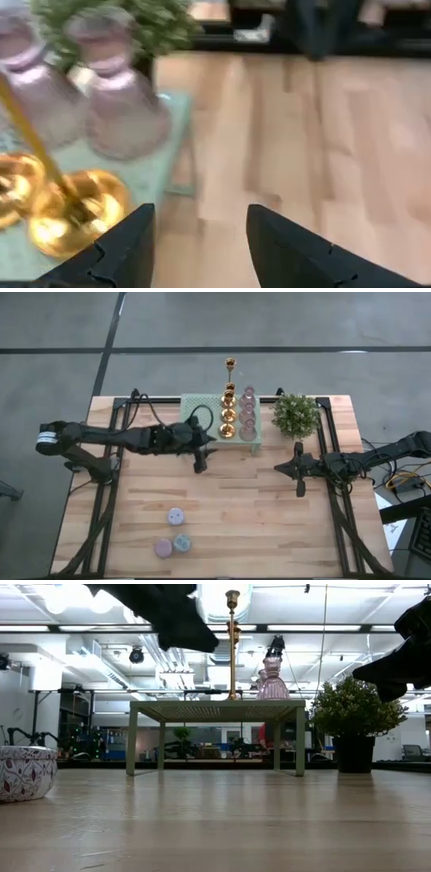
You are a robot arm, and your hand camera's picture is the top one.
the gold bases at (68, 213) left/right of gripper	left
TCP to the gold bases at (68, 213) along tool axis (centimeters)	7.7
